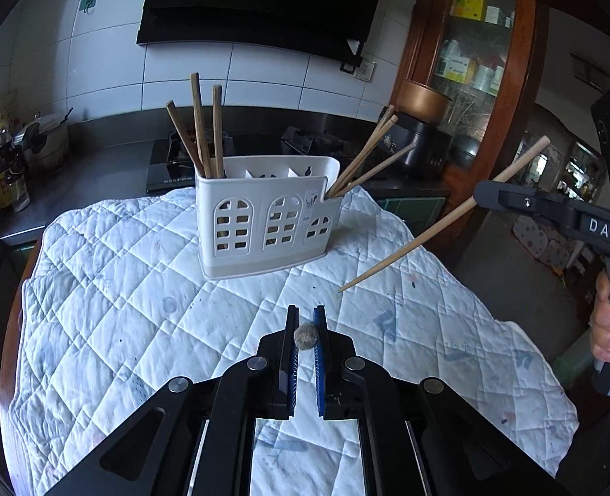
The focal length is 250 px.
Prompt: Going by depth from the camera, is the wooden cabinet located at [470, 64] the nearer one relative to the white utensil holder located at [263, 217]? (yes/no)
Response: no

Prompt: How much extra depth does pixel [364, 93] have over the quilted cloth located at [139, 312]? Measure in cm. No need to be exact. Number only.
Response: 82

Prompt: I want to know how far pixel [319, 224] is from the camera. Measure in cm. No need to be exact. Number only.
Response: 35

